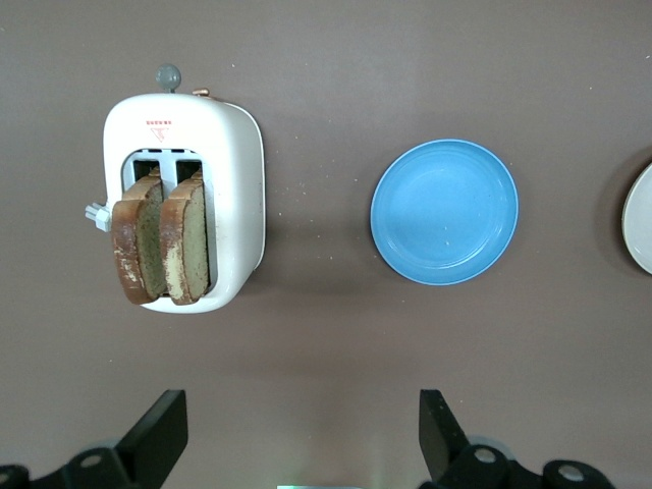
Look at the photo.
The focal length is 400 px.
In the left-right direction, the bread slices at (163, 239) is displaced from the claw by 12.5 centimeters to the left.
Looking down the gripper's axis, the fingertips are behind the bread slices at (163, 239) by 16.2 centimeters.
